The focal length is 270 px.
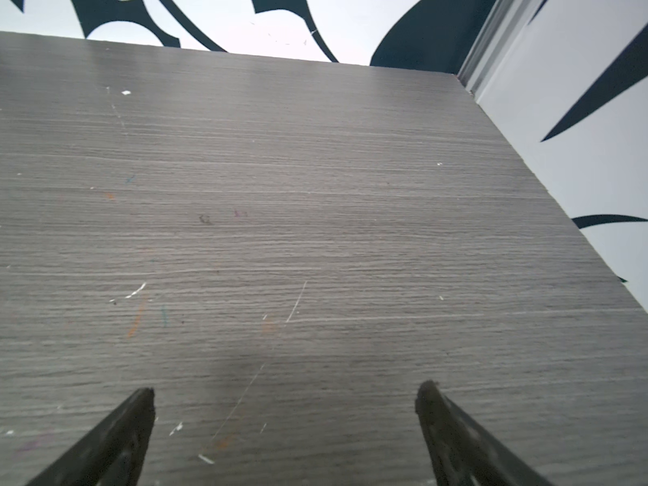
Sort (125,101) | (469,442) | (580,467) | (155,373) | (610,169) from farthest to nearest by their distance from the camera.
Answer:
(610,169), (125,101), (580,467), (155,373), (469,442)

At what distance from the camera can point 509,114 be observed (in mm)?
399

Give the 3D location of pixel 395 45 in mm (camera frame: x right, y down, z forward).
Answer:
(96, -260, 400)

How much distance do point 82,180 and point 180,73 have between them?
0.17m

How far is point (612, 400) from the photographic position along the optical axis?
0.562 ft

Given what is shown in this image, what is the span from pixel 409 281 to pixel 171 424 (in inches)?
6.08

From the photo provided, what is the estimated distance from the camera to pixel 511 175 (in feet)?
0.94

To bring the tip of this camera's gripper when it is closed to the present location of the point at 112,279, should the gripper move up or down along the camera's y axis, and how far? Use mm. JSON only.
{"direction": "up", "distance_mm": 31}

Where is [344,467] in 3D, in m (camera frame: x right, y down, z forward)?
(0.009, 0.094, 0.122)

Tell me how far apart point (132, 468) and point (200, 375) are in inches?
2.56

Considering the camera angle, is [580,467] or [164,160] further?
[164,160]

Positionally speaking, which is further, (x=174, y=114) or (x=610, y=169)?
(x=610, y=169)

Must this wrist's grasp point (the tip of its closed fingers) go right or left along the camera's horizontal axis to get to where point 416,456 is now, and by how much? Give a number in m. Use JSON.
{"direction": "right", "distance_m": 0.055}

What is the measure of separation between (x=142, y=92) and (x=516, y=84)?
0.45 metres

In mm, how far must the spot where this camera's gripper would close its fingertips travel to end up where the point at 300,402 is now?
46

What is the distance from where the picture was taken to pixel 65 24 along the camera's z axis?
307 millimetres

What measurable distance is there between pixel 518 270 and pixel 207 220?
0.23 meters

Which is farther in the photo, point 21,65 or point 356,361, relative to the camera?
point 21,65

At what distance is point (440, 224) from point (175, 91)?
28.2cm

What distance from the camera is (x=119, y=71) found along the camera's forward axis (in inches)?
10.59

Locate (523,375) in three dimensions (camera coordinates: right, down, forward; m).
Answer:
(0.111, 0.070, 0.168)

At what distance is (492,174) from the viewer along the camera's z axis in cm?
28.3

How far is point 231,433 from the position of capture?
11.9cm

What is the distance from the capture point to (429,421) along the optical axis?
0.303 feet

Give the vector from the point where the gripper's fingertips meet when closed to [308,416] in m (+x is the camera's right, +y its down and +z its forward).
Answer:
(0.005, 0.027, 0.037)

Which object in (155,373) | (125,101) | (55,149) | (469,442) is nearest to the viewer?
(469,442)

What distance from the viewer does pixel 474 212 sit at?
0.24 meters
